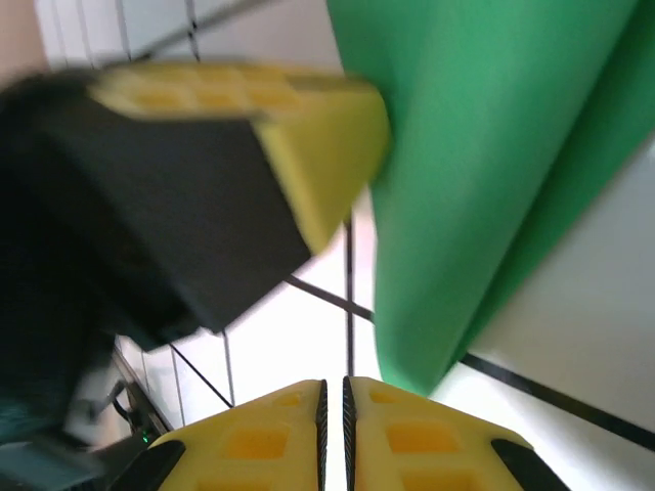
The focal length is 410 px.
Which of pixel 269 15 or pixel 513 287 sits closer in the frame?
pixel 513 287

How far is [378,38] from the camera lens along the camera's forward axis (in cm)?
10.3

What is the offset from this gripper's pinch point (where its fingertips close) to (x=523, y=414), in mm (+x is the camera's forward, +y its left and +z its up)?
(1, -44, -4)

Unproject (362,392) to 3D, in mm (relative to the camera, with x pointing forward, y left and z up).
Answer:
(80, -7, -28)

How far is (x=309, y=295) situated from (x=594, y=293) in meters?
0.095

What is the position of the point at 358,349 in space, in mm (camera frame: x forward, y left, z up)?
(136, -11, -34)

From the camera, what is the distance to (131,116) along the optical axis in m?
0.072

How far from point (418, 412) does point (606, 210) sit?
0.050 m

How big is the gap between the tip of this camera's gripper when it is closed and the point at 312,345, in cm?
6.5

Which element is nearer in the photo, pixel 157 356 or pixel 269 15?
pixel 269 15

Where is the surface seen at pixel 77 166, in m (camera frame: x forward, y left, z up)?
(0.072, 0.045, 0.015)

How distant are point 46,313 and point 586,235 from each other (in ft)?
0.344

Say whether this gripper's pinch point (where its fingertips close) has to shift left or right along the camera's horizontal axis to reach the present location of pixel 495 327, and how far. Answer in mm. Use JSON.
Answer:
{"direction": "right", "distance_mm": 38}

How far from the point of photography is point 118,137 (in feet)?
0.224

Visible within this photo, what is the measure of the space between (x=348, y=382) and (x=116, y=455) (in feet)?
1.212

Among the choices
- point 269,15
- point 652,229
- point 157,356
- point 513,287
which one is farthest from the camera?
point 157,356

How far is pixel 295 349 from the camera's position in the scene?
168 millimetres

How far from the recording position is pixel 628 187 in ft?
0.229

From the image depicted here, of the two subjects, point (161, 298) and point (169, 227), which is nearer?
point (169, 227)

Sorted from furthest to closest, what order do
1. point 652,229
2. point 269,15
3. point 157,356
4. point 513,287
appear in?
point 157,356 > point 269,15 > point 513,287 > point 652,229

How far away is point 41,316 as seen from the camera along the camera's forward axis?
76 millimetres

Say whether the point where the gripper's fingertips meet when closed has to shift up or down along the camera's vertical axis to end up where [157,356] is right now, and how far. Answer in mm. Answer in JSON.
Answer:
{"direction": "down", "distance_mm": 60}

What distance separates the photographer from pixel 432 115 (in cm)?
8.4

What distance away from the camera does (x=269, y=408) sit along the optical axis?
0.244 ft

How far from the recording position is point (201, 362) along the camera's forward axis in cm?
26.4

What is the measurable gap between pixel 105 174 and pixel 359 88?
61 mm

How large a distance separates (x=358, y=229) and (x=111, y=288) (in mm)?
69
